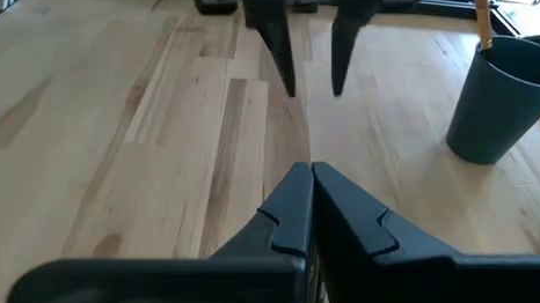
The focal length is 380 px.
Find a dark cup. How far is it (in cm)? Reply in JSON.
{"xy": [509, 95], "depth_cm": 30.8}
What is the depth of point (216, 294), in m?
0.035
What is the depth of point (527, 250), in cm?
30.2
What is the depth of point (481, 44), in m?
0.315
